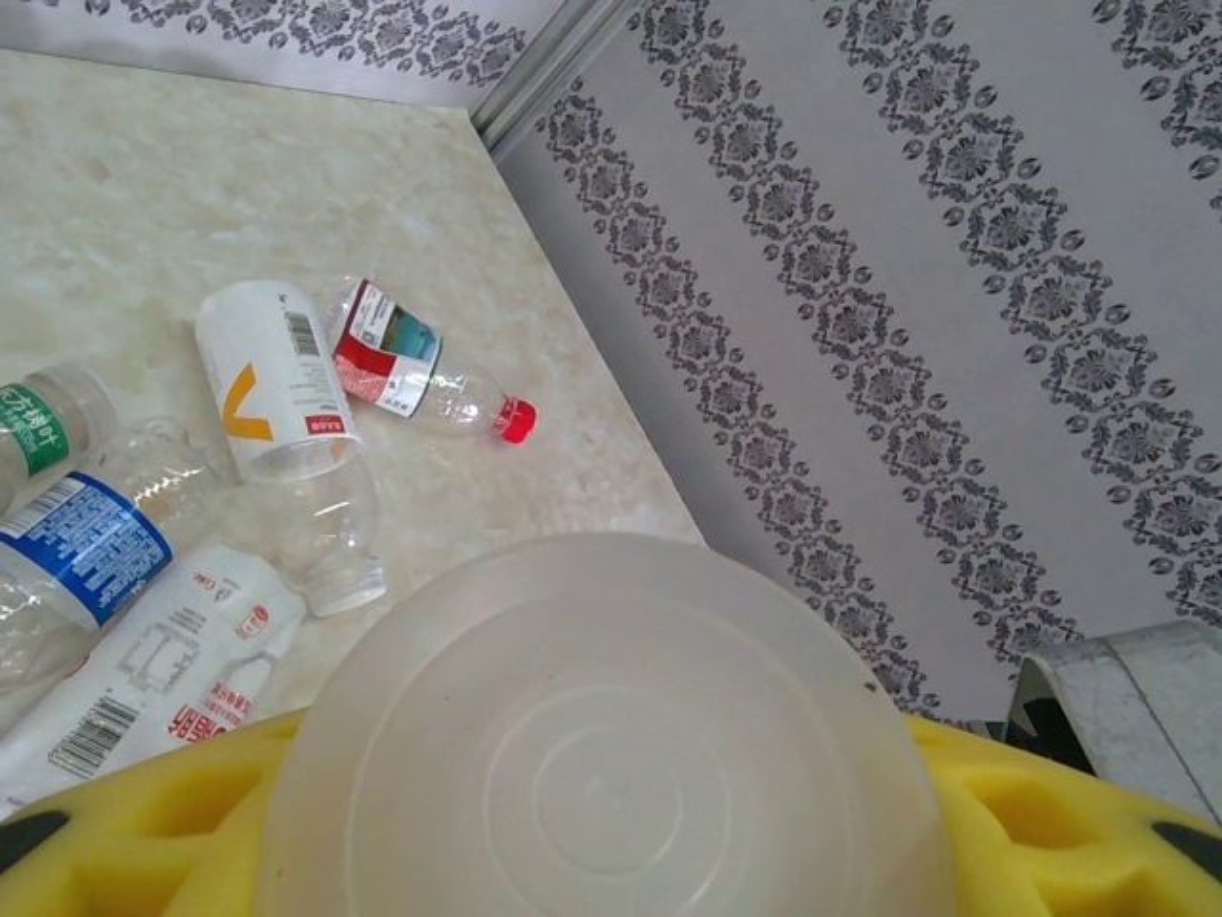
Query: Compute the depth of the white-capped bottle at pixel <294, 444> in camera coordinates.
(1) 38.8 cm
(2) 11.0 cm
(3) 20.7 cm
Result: 1
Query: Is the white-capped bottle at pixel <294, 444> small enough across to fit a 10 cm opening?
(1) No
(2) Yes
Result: 2
